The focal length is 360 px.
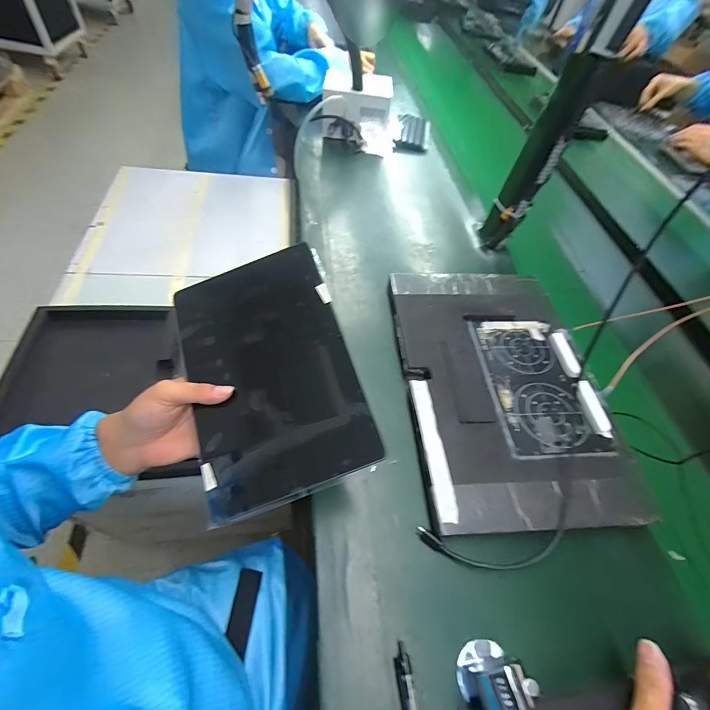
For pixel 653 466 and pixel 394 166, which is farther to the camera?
pixel 394 166

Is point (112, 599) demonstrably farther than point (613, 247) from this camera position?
No

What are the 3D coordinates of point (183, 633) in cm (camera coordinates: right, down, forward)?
(-16.3, 26.5, 33.9)

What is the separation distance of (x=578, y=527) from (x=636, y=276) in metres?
1.04

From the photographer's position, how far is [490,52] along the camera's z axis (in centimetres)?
140.4

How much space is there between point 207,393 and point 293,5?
1.30 m

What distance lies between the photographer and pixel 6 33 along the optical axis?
1.67 m

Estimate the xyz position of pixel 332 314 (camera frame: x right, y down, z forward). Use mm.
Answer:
(-24, -42, 371)

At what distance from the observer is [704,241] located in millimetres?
939

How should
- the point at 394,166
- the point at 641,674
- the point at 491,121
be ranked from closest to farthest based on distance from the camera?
the point at 641,674
the point at 394,166
the point at 491,121

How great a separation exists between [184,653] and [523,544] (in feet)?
1.12

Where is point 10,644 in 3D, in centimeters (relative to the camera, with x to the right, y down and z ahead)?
(-19.6, 16.5, 20.3)

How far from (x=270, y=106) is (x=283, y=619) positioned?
1.33 m

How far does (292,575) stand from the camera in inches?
20.45

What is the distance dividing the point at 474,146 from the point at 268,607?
1.82 m

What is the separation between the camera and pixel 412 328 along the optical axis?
520mm

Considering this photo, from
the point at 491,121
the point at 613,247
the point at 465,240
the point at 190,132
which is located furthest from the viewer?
the point at 491,121

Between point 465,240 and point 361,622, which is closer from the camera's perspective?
point 361,622

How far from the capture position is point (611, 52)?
449 millimetres

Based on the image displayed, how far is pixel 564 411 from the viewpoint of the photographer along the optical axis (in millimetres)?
455

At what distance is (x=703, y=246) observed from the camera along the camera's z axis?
0.94 m

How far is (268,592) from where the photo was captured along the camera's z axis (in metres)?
0.48

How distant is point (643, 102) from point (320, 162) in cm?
121.5
